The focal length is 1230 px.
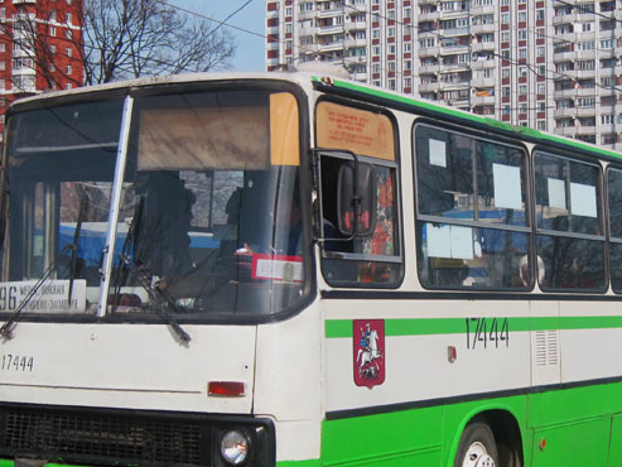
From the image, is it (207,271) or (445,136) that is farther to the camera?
(445,136)

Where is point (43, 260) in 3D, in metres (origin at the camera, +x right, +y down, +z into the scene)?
(-1.62, 0.17, 7.64)

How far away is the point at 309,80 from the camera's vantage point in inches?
277

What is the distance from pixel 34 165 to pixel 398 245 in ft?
7.61

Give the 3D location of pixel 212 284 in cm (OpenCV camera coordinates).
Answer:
(-54, 28, 688)

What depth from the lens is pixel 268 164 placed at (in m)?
6.92

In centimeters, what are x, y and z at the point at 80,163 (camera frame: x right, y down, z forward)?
(-138, -42, 757)

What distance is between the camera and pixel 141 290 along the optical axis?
709 centimetres

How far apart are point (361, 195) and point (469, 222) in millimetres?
1567

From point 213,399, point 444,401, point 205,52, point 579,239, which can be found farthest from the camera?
point 205,52

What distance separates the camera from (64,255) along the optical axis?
7510 millimetres

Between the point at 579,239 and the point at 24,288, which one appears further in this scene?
the point at 579,239

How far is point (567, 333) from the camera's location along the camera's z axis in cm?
949

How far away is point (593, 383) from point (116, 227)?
4.47m

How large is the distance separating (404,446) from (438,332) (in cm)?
81

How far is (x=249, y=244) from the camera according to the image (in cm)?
683

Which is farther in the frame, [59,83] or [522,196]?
[59,83]

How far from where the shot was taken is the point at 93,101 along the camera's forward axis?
7.61m

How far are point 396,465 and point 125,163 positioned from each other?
2408mm

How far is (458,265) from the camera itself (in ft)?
26.9

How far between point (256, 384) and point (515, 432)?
2.86 meters

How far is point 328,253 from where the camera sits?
6953 mm

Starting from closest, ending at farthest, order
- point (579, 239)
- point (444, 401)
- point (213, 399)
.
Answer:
point (213, 399) < point (444, 401) < point (579, 239)
